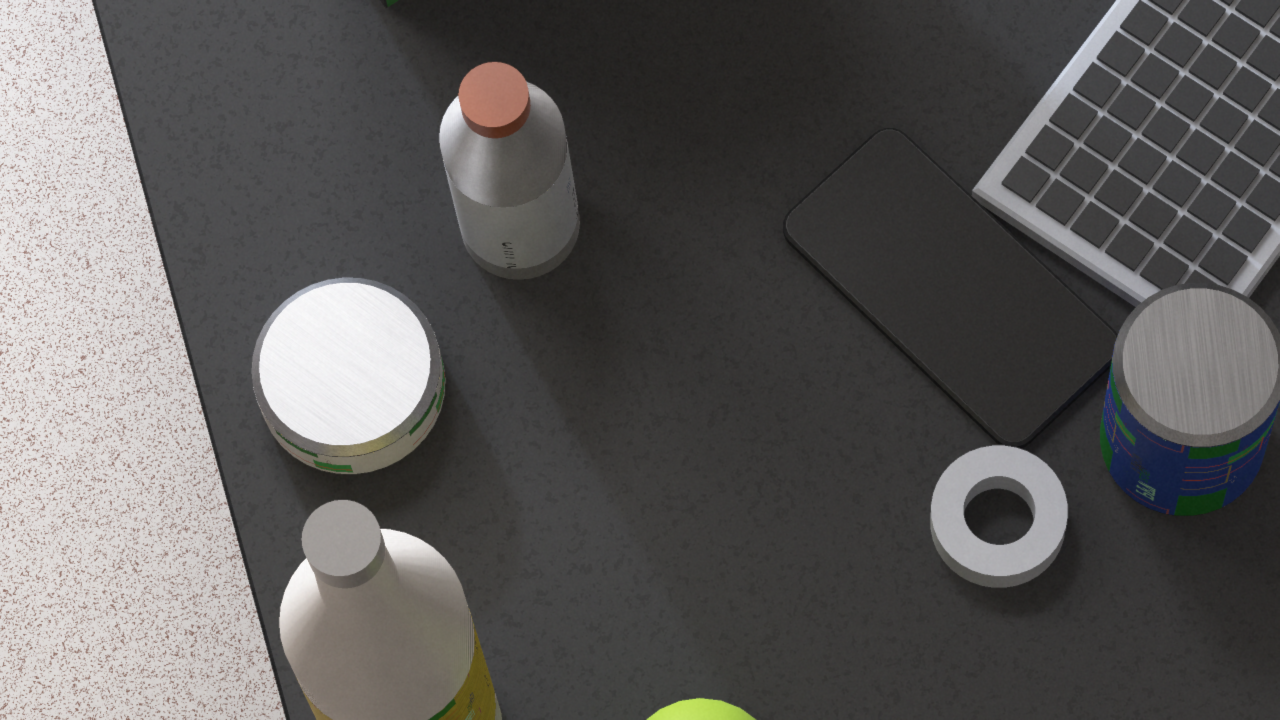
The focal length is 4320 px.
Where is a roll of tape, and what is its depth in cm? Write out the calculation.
Position in the image: (1010, 477)
Edges: (999, 446), (999, 587)
Apparent size = 587 - 446 = 141 px
True size ≈ 6.3 cm
Depth = focal length · true size / apparent size = 4320 · 6.3 / 141 = 193.0 cm
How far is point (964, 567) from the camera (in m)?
1.909
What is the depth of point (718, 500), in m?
1.943
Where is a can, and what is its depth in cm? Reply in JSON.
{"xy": [1191, 398], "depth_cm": 183.2}
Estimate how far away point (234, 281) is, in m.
1.988
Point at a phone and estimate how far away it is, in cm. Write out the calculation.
Position in the image: (951, 288)
Edges: (832, 172), (1072, 402)
Apparent size = √((1072 - 832)² + (402 - 172)²) = 332 px
True size ≈ 15.5 cm
Depth = focal length · true size / apparent size = 4320 · 15.5 / 332 = 201.7 cm
